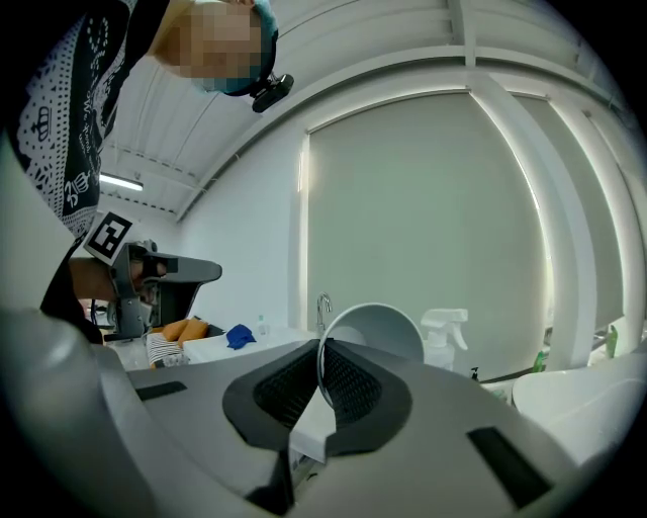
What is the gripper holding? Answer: It is holding a light grey, round-rimmed object that looks like a cup or bowl.
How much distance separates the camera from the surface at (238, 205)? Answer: Around 1.406 metres
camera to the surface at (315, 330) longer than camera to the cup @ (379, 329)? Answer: Yes
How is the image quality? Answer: Wide fisheye view, slightly soft, dark corners.
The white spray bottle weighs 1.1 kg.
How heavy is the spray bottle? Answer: 1.1 kg
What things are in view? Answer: A person with a blurred face, another gripper device, a white spray bottle, a faucet, a blue cloth, orange items and large covered windows.
